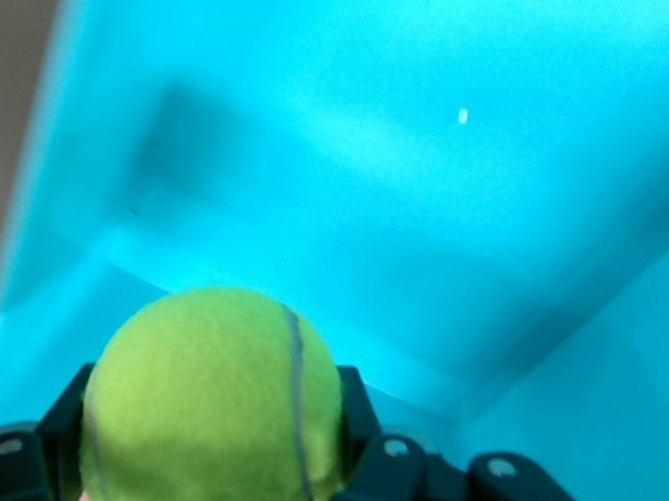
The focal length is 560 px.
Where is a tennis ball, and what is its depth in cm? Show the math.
Location: (214, 400)
Edges: (84, 409), (340, 409)
Apparent size = 340 - 84 = 256 px
True size ≈ 6.0 cm
Depth = focal length × true size / apparent size = 560 × 6.0 / 256 = 13.1 cm
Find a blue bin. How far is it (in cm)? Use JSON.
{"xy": [390, 85], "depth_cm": 22.2}
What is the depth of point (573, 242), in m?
0.243
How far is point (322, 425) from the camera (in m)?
0.128
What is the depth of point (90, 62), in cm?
14.3
